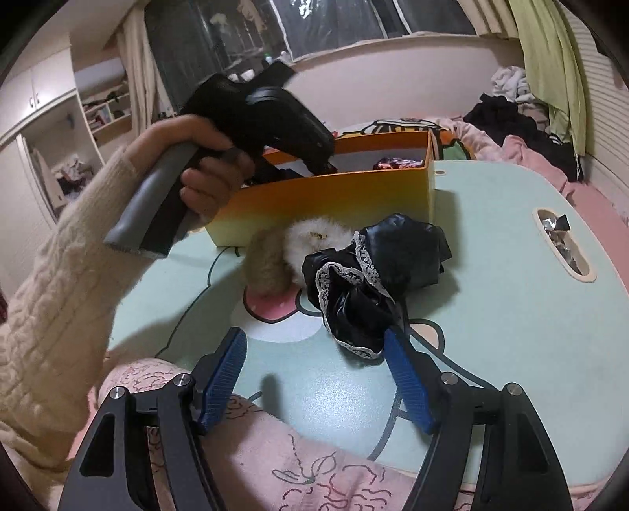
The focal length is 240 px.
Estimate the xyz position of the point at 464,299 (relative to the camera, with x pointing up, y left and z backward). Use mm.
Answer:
(-20, -95, -132)

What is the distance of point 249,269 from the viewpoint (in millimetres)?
178

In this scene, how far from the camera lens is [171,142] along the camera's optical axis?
0.126 m

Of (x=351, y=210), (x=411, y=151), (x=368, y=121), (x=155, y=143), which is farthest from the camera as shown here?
(x=368, y=121)

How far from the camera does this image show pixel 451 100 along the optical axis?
0.939m

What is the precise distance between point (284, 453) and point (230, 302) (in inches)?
5.59

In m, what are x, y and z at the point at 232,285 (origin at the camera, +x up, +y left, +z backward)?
(-0.016, 0.075, -0.212)

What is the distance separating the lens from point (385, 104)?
1121 millimetres

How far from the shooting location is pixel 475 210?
194 mm

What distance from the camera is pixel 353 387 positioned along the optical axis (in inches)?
4.49

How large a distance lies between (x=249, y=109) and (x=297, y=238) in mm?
97

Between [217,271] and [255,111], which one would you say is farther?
[217,271]

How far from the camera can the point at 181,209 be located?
133 millimetres

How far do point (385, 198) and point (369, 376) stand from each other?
111mm

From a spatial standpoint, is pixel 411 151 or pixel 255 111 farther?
pixel 411 151

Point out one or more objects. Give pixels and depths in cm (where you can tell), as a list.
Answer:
- pink quilt [275, 452]: 7.4 cm
- black lace-trimmed cloth [374, 275]
- box [334, 197]: 16.7 cm

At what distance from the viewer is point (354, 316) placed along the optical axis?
0.400 ft

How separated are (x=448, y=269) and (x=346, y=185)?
0.305 feet
